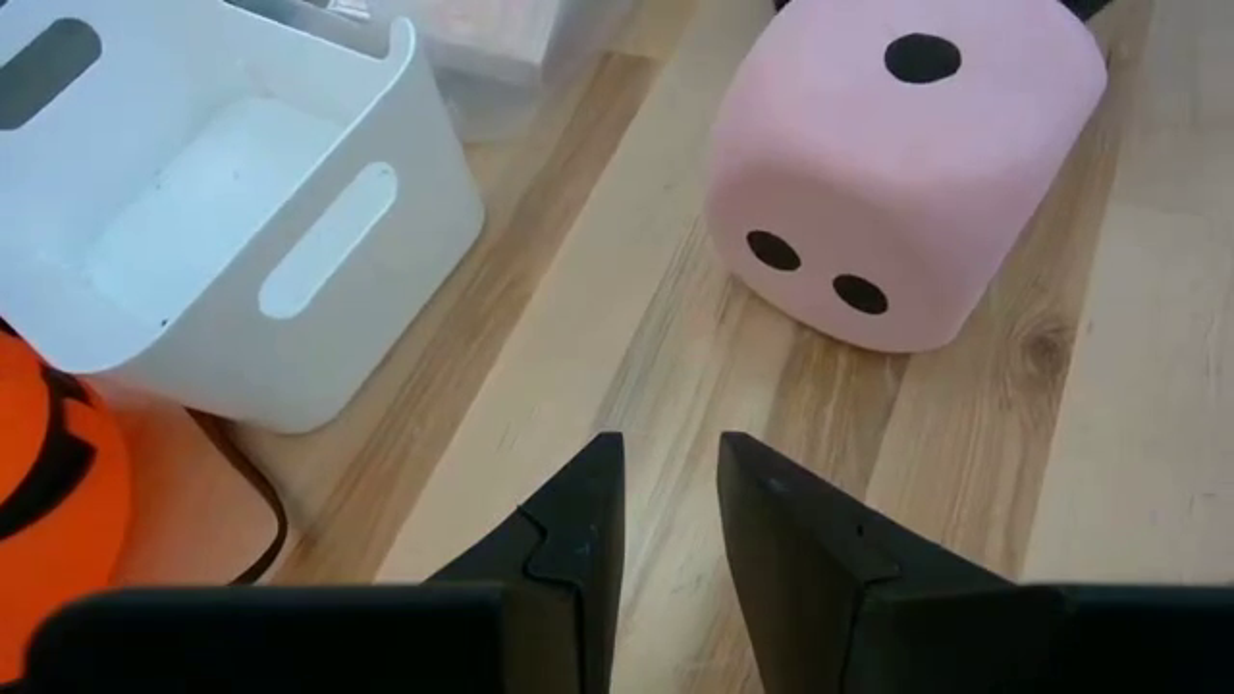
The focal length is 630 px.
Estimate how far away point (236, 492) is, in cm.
22.4
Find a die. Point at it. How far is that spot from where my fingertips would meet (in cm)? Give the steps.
Where the fingertips would meet: pixel (678, 462), depth ≈ 11.0 cm
Die: pixel (907, 174), depth ≈ 13.8 cm
Ahead = object depth - fingertip depth = 13.8 - 11.0 = 2.8 cm
Right of the fingertips ≈ 5.3 cm
Down from the fingertips ≈ -5.9 cm
Total distance = sqrt(ahead^2 + right^2 + down^2) = sqrt(2.8^2 + 5.3^2 + (-5.9)^2) = 8.4 cm
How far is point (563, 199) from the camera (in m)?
0.255
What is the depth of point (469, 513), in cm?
20.5
